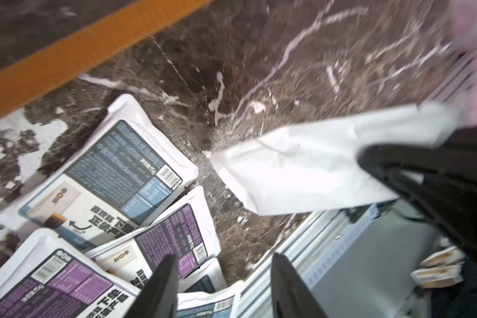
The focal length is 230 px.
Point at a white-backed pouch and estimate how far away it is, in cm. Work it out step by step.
Location: (118, 182)
Edges: (66, 161), (133, 229)
Size in the image = sqrt((133 - 66)^2 + (229 - 161)^2) = 95 px
True size: about 7.7 cm
Depth = focal length * true size / size in the image = 230 * 7.7 / 95 = 18.6 cm
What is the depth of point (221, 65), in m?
0.210
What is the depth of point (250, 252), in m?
0.289
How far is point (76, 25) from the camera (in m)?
0.154
